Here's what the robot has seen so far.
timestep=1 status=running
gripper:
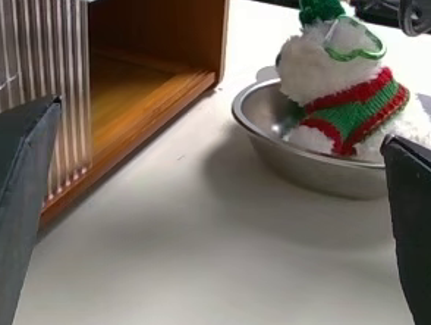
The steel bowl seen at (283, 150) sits 14.6 inches from the camera.
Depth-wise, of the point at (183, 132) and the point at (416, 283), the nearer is the point at (416, 283).
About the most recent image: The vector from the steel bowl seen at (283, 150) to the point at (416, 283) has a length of 10.8 inches.
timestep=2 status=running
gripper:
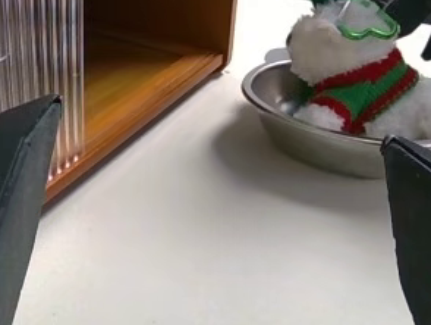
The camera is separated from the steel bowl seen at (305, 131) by 14.5 inches.
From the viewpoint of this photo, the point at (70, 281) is 11.6 inches away.
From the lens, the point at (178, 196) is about 14.2 inches away.
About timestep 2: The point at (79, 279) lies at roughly 11.7 inches from the camera.
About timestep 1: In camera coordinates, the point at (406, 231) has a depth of 4.0 inches.
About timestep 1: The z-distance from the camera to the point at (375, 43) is 14.2 inches.
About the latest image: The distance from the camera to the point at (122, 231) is 12.9 inches.
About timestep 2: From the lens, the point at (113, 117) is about 15.2 inches away.
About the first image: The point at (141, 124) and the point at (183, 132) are 1.8 inches apart.
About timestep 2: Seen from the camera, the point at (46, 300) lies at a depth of 11.2 inches.
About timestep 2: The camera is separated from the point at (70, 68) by 12.2 inches.
